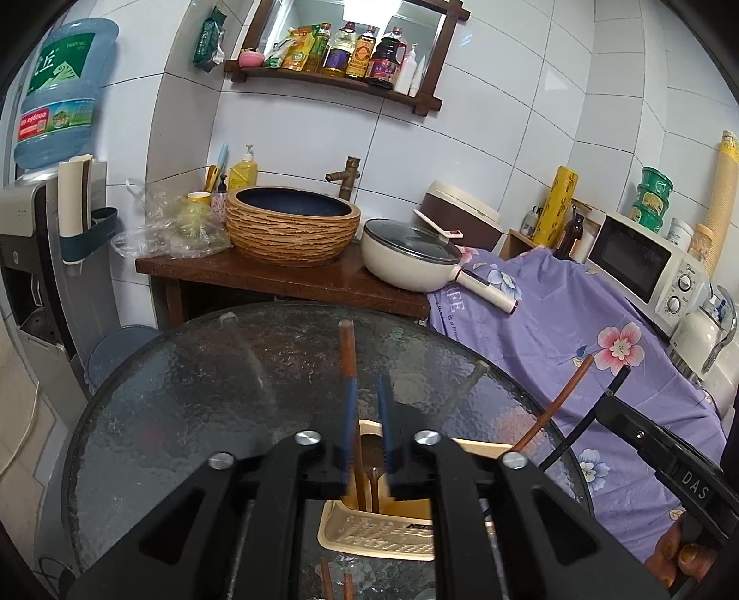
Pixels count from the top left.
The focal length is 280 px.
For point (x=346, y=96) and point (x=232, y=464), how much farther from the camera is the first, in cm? 71.1 cm
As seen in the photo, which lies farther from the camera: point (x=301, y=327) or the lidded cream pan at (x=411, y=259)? the lidded cream pan at (x=411, y=259)
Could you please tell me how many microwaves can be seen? There is one microwave.
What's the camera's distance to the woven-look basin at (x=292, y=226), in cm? 60.0 cm
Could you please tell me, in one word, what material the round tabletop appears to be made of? Glass
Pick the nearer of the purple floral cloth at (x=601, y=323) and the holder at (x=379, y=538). the holder
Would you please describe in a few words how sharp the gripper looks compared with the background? Blurrier than the background
